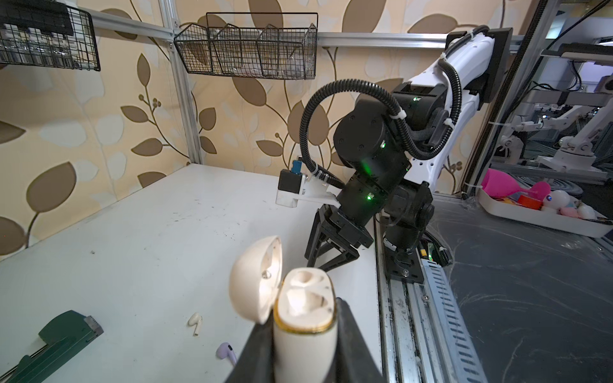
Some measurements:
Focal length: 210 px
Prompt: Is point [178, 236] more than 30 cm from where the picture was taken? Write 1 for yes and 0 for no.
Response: 1

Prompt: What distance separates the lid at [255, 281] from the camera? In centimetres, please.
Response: 7.3 cm, roughly.

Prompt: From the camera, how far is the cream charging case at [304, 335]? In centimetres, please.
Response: 6.4 cm from the camera.

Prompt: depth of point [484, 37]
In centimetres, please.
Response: Depth: 36.7 cm.

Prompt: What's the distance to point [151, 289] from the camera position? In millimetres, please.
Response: The depth is 365 mm.

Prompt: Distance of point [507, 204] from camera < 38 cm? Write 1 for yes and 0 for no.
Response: 0

